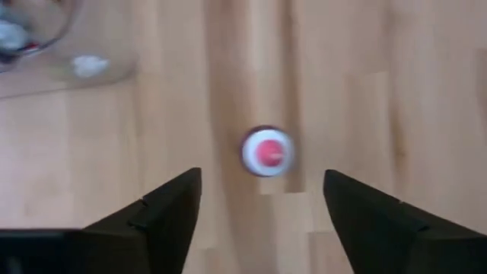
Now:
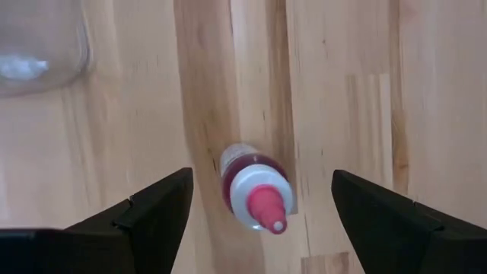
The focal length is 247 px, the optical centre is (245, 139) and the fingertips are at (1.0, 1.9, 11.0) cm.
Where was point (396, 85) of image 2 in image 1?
[393, 83]
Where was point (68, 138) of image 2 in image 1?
[119, 122]
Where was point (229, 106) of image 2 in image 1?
[247, 102]
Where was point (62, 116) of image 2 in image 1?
[115, 104]
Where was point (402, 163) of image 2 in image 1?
[401, 151]
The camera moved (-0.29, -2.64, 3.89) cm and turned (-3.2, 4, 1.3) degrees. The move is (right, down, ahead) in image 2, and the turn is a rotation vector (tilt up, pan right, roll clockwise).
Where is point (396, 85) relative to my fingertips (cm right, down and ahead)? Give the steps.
In image 1: (393, 83)
Lens distortion: small
Without the rotation = (393, 83) rotated by (3.2, -4, -1.3) degrees = (371, 68)
Disparity in x = 371 − 396 = -25 px
Pixels from centre = 371 − 245 = 126 px
Depth = (focal length × move right − pixels from centre × move ahead) ÷ disparity = (247 × (-0.29) − 126 × 3.89) ÷ (-25) = (-71.63 − 490.14) ÷ (-25) = -561.77 ÷ (-25) = 22.5 cm
Right of the camera ≈ 13.9 cm
Down from the camera ≈ -5.0 cm
From the fingertips = (right, down, depth) − fingertips = (13.9, -5.0, 22.5) − (1.0, 1.9, 11.0) = (12.9, -6.9, 11.5) cm
Would the fingertips close on that exact spot? no
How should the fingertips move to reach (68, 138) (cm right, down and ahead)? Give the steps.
In image 1: (119, 122)
Lens distortion: small
Without the rotation = (119, 122) rotated by (3.2, -4, -1.3) degrees = (95, 110)
Disparity in y = 110 − 138 = -28 px
Pixels from centre = 110 − 139 = -29 px
Depth = (focal length × move down − pixels from centre × move ahead) ÷ disparity = (247 × (-2.64) − (-29) × 3.89) ÷ (-28) = (-652.08 − (-112.81)) ÷ (-28) = -539.27 ÷ (-28) = 19.3 cm
Right of the camera = (x − centre x) × depth ÷ focal length = (68 − 245) × 19.3 ÷ 247 = -13.8 cm
Down from the camera = (y − centre y) × depth ÷ focal length = (138 − 139) × 19.3 ÷ 247 = -0.1 cm
From the fingertips = (right, down, depth) − fingertips = (-13.8, -0.1, 19.3) − (1.0, 1.9, 11.0) = (-14.8, -2.0, 8.3) cm
Would the fingertips close on that exact spot? no
